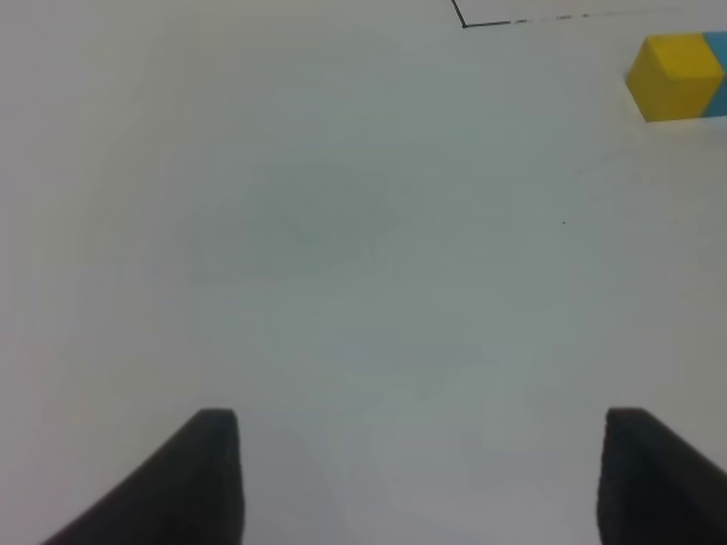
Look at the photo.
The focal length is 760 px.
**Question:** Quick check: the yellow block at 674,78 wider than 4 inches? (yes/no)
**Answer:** No.

